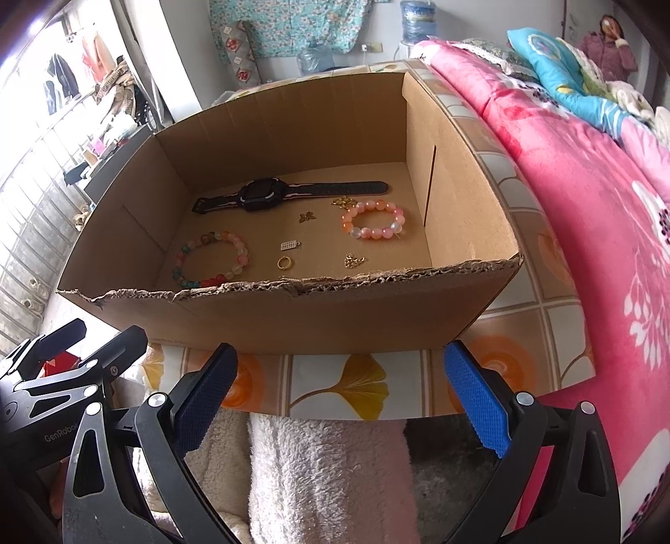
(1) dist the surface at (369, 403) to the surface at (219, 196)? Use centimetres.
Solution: 28.9
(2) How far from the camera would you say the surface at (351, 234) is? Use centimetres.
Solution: 22.7
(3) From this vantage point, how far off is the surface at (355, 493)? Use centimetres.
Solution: 13.9
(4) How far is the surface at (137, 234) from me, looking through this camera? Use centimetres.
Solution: 21.2
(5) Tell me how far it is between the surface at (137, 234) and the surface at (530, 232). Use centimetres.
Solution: 39.5
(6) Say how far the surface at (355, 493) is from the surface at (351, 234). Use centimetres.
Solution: 21.6
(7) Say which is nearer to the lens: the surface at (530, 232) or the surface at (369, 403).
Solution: surface at (369, 403)
